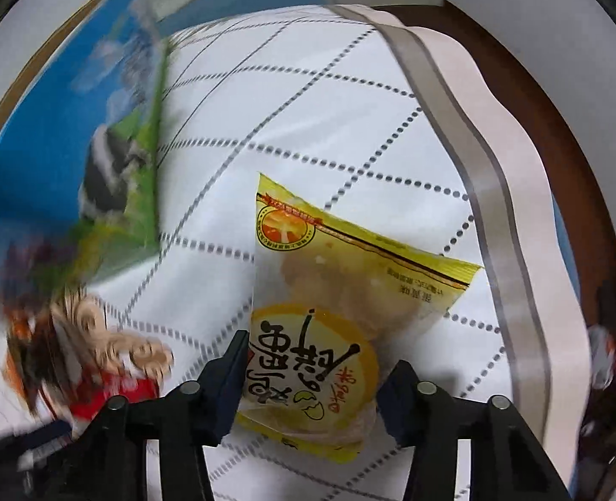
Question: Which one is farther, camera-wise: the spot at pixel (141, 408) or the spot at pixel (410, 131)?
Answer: The spot at pixel (410, 131).

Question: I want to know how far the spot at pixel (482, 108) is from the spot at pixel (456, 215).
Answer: 2.8 in.

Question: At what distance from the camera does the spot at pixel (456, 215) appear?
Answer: 4.3 in.

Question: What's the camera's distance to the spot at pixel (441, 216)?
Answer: 4.3 in.

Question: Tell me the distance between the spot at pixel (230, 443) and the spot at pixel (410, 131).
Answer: 7.8 in.

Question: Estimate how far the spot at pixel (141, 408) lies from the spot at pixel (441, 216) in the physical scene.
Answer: 5.6 in.

